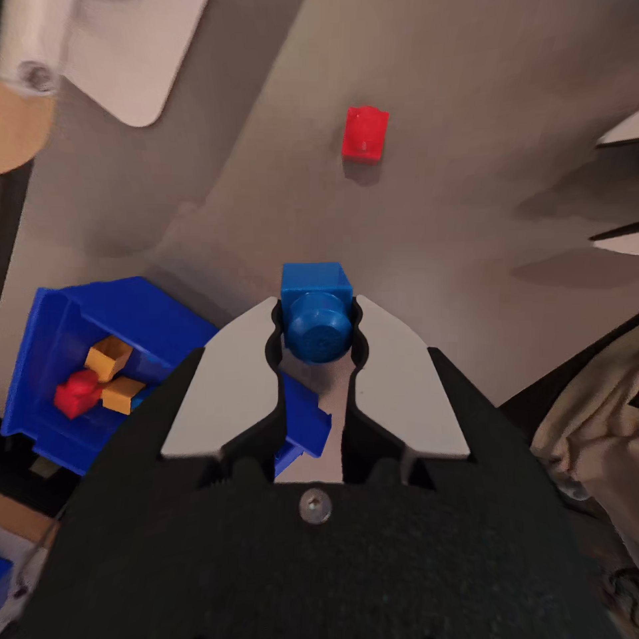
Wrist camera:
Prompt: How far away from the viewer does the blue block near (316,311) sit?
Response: roughly 0.100 m

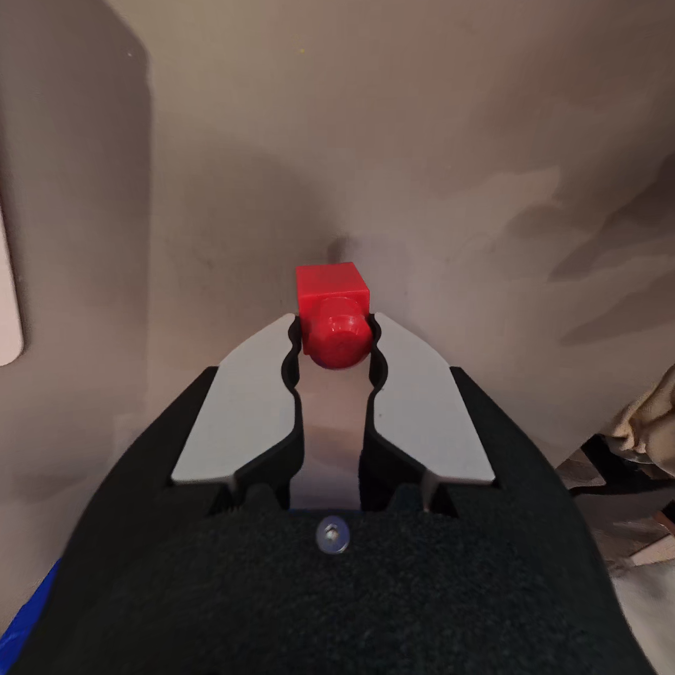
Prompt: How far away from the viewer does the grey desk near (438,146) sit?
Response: roughly 0.148 m

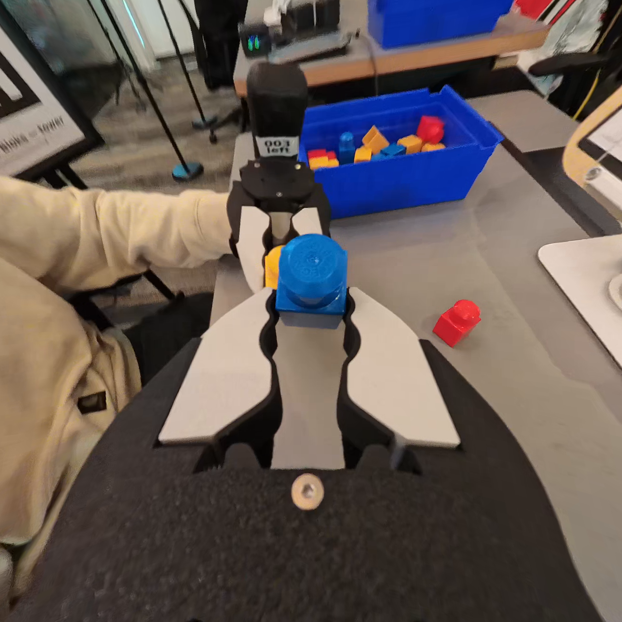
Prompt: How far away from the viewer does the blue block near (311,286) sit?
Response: roughly 0.096 m

